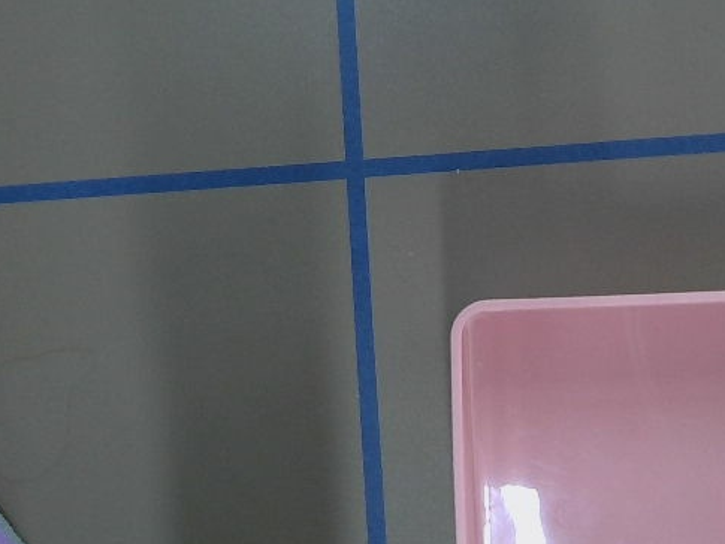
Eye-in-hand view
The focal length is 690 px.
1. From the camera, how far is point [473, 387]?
37.2 cm
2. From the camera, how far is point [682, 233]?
36.3 cm
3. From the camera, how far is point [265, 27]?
38.6 cm
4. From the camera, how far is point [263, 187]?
38.7 cm
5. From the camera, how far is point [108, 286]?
39.8 cm
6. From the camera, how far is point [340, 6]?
38.1 cm
